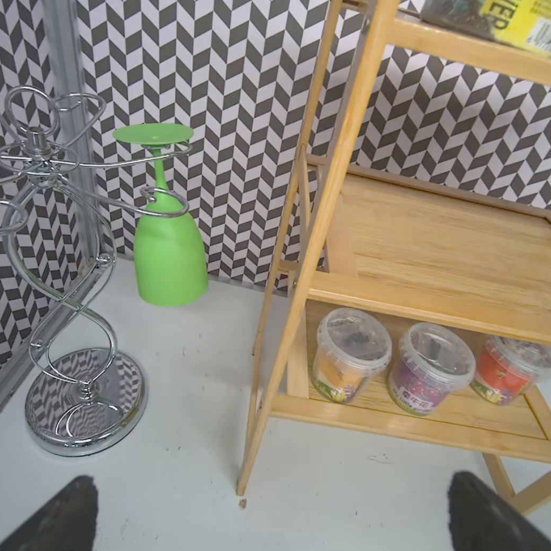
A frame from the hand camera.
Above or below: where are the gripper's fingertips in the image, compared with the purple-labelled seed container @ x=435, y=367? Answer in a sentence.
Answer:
In the image, the gripper's fingertips are below the purple-labelled seed container @ x=435, y=367.
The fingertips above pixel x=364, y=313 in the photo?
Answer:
No.
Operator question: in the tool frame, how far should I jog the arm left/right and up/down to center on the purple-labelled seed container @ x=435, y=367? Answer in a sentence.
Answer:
You'd move 0.168 metres right and 0.132 metres down.
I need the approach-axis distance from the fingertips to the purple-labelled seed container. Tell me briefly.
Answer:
Looks like 0.198 metres.
